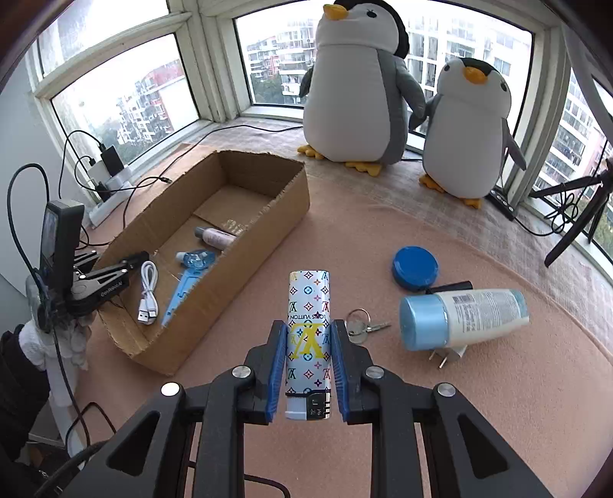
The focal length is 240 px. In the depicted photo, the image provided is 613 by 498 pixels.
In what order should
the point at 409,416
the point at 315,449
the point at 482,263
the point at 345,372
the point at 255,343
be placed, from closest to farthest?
1. the point at 409,416
2. the point at 345,372
3. the point at 315,449
4. the point at 255,343
5. the point at 482,263

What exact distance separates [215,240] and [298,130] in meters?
0.342

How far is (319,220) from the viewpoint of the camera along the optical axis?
28.6cm

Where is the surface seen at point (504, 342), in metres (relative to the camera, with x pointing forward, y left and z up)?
(0.173, -0.205, -0.080)

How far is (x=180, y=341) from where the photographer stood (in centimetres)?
17.8

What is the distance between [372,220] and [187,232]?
0.248 m

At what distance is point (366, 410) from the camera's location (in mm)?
63

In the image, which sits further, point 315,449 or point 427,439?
point 315,449

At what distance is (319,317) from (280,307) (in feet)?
0.382

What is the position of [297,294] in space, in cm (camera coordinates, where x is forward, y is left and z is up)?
(12.2, 0.5, -1.5)

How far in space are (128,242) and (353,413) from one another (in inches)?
12.44

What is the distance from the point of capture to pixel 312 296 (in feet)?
0.397

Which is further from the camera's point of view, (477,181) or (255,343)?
(477,181)

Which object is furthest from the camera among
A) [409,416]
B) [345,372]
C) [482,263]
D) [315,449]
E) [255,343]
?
[482,263]

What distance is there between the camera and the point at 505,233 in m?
0.252

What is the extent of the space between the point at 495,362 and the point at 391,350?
0.116 meters

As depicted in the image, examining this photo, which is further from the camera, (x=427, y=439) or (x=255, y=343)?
(x=255, y=343)

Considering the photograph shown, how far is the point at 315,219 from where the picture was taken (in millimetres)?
288

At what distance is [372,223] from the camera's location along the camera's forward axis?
0.277 metres

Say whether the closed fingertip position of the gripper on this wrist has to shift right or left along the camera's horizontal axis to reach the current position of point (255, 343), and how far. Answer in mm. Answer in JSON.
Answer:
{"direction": "left", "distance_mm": 49}

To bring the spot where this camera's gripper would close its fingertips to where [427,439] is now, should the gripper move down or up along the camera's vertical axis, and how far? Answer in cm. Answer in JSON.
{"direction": "down", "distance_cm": 2.1}

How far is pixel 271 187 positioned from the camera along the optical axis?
0.302 m

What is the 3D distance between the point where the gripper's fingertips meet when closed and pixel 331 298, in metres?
0.100

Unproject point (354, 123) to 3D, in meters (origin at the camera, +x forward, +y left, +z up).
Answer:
(0.290, -0.067, 0.203)

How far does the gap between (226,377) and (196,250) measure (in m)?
0.239

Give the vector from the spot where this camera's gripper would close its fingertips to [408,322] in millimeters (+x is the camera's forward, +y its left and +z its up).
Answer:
(31, -73, -5)

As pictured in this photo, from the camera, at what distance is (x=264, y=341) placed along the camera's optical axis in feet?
0.684
